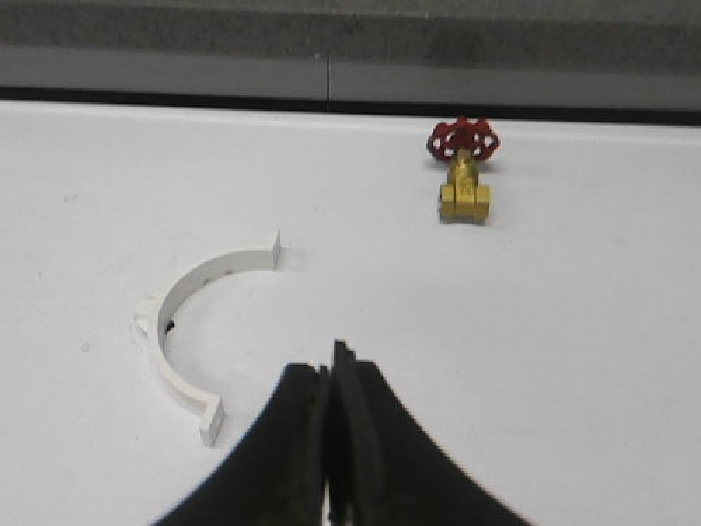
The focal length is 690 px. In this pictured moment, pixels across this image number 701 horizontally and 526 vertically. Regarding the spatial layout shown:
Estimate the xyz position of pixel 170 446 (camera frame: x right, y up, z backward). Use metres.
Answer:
(-0.100, -0.102, -0.381)

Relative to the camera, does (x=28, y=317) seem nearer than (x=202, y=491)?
No

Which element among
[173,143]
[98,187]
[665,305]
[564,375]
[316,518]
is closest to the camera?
[316,518]

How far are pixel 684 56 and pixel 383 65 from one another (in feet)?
0.72

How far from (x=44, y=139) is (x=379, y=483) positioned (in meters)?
0.55

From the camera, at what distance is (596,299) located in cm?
44.9

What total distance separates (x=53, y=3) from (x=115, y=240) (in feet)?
0.63

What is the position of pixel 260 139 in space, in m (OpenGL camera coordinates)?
(-0.074, 0.101, -0.556)

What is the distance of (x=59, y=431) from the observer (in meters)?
0.39

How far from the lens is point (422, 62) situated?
537mm

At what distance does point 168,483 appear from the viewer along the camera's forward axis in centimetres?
36.7

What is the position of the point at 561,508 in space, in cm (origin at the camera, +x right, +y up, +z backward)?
(10.8, -12.5, -36.0)

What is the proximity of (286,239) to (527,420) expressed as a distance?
20.0cm

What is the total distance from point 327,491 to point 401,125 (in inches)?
18.70

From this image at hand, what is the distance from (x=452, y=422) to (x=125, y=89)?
0.39 metres

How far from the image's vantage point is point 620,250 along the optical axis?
0.48 metres

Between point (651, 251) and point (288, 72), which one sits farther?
point (288, 72)

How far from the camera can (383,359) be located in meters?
0.42

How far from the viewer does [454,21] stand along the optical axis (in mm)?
504

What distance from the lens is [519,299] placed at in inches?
17.67

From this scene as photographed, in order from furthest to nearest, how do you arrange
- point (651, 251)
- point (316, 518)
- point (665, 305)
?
point (651, 251) > point (665, 305) > point (316, 518)

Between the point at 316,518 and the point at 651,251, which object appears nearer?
the point at 316,518

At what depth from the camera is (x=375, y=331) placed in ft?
1.42
